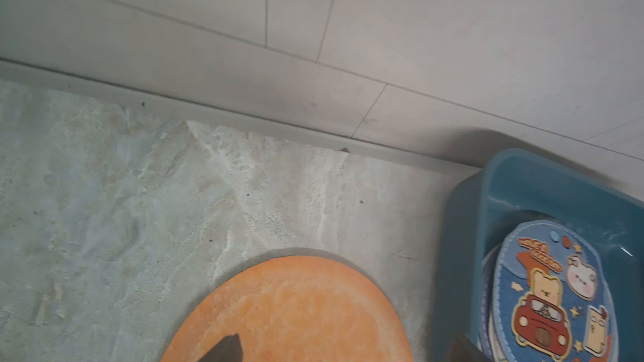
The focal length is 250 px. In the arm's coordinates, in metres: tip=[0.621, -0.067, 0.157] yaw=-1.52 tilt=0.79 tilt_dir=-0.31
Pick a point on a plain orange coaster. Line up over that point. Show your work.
Plain orange coaster: at (301, 314)
Going straight down, the gripper lands at: (300, 298)
Offset right in the picture ≈ 0.001 m
Offset up in the picture ≈ -0.012 m
Picture right, in the arm's axes = (cos(yaw), sin(yaw)) = (cos(-1.52), sin(-1.52)) = (0.051, -0.999)
Picture up, in the arm's axes = (-sin(yaw), cos(yaw)) = (0.999, 0.051)
Move = offset right × picture right + offset up × picture up = 0.001 × (0.051, -0.999) + (-0.012) × (0.999, 0.051) = (-0.012, -0.002) m
New position = tip + move = (0.621, -0.067) + (-0.012, -0.002) = (0.609, -0.069) m
Length of the move = √((-0.012)² + (-0.002)²) = 0.012 m
Lined up already (within 0.02 m)? 0.012 < 0.02, so yes
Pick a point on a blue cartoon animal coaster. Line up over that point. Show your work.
Blue cartoon animal coaster: at (550, 307)
Going straight down, the gripper lands at: (300, 298)
Offset right in the picture ≈ 0.262 m
Offset up in the picture ≈ -0.017 m
Picture right, in the arm's axes = (cos(yaw), sin(yaw)) = (cos(-1.52), sin(-1.52)) = (0.051, -0.999)
Picture up, in the arm's axes = (-sin(yaw), cos(yaw)) = (0.999, 0.051)
Move = offset right × picture right + offset up × picture up = 0.262 × (0.051, -0.999) + (-0.017) × (0.999, 0.051) = (-0.004, -0.263) m
New position = tip + move = (0.621, -0.067) + (-0.004, -0.263) = (0.617, -0.330) m
Length of the move = √((-0.004)² + (-0.263)²) = 0.263 m
Lined up already (within 0.02 m)? 0.263 ≥ 0.02, so no
